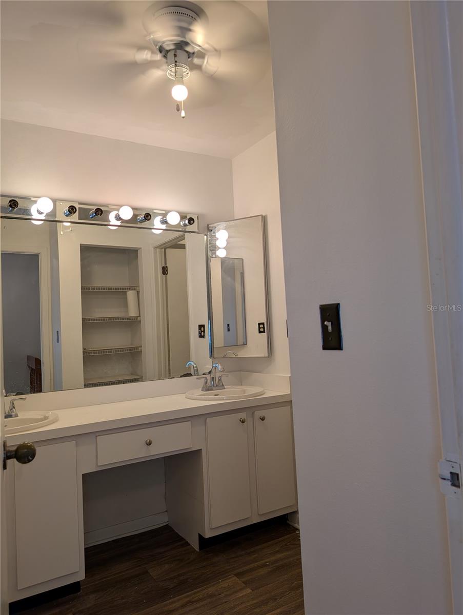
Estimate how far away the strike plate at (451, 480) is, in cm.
70.9
